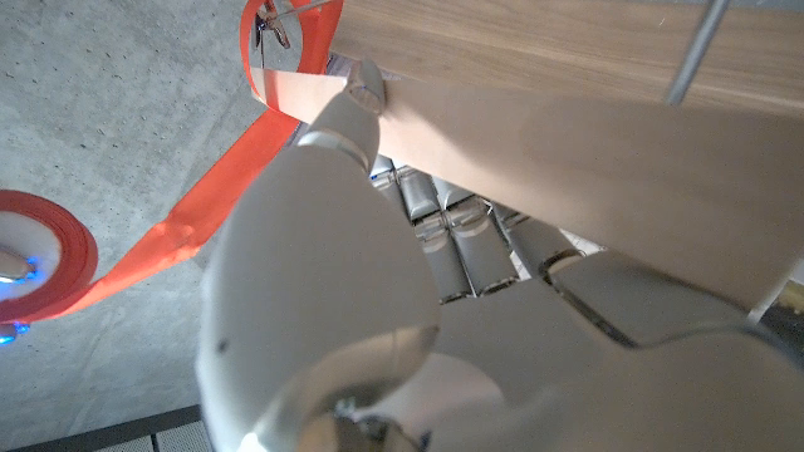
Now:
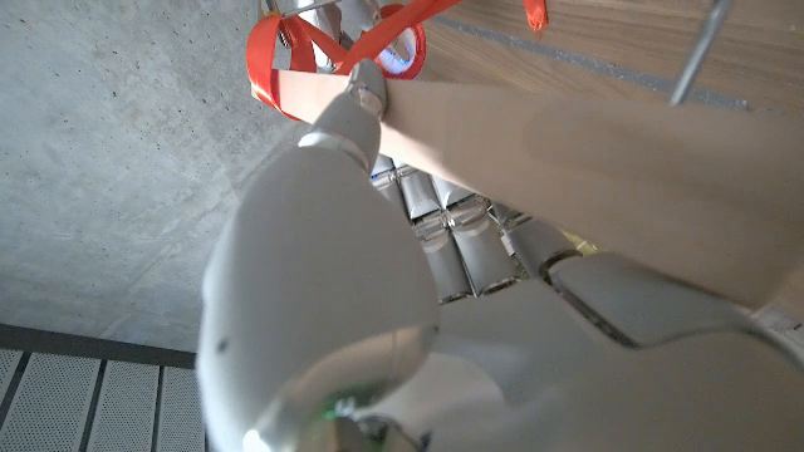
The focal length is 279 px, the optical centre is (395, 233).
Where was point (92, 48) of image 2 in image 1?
out of view
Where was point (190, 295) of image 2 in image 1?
[156, 354]
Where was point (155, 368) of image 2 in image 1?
[146, 439]
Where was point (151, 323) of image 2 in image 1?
[123, 398]
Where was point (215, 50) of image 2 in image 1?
[72, 84]
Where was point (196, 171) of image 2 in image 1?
[107, 226]
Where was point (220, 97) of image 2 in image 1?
[101, 136]
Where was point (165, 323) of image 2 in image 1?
[139, 392]
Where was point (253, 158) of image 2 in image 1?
[169, 191]
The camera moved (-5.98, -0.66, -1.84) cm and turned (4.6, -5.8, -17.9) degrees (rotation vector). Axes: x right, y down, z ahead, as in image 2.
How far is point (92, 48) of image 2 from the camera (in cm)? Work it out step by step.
Same point in image 1: out of view, so can't triangulate
Estimated depth ~ 65.4 cm
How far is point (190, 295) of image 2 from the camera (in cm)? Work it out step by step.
Same point in image 1: (156, 354)
Lens distortion: small, but non-square pixels can throw off triangulation
Estimated depth ~ 117.0 cm
